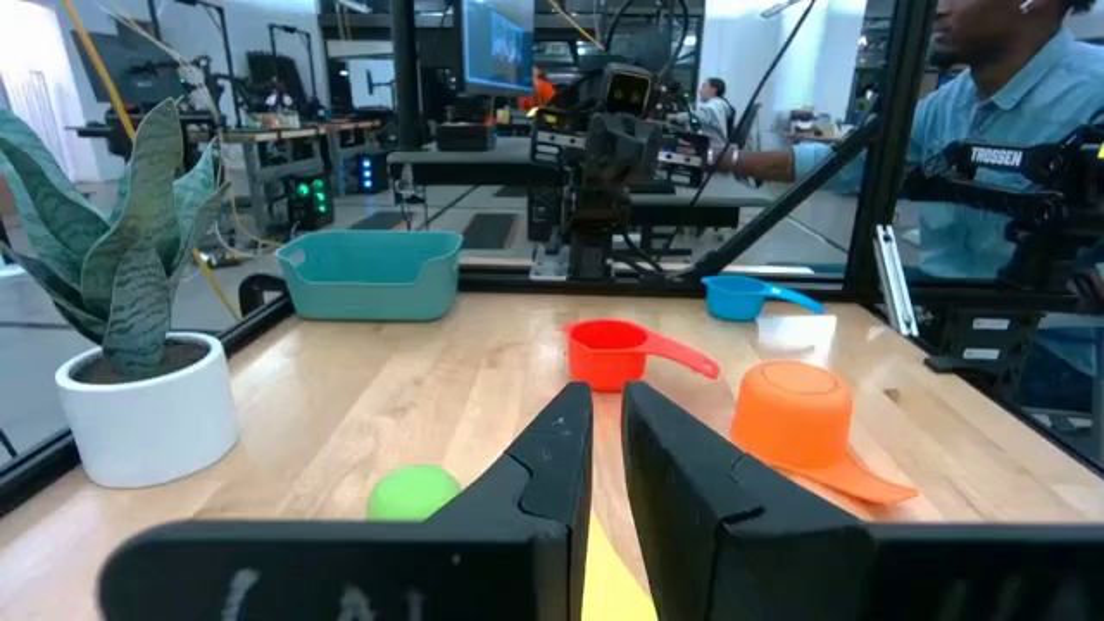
Is the width of the basket @ (335, 268) over 300 mm? no
Ignoring left and right, is the orange cup @ (790, 423) up or down from the basket @ (335, 268) in the picture? down
In camera depth, does carrying the blue measuring cup @ (737, 294) to the orange cup @ (790, 423) take it farther from the lens or closer to the lens? closer
In this image, would the basket @ (335, 268) be right or left of the blue measuring cup @ (737, 294)? left
In relation to the basket @ (335, 268), is the orange cup @ (790, 423) right or left in the image? right
